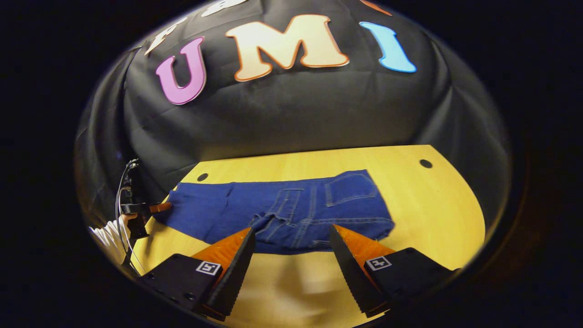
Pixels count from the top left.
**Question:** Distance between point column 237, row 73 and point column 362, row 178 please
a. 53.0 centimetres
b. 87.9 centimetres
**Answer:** a

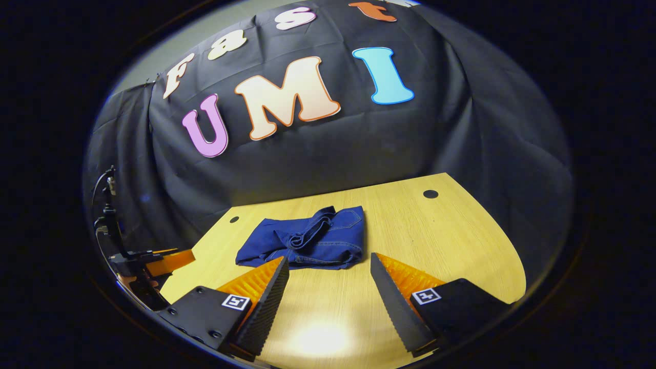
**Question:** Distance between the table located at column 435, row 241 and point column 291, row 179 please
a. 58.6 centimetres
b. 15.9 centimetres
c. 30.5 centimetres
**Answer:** a

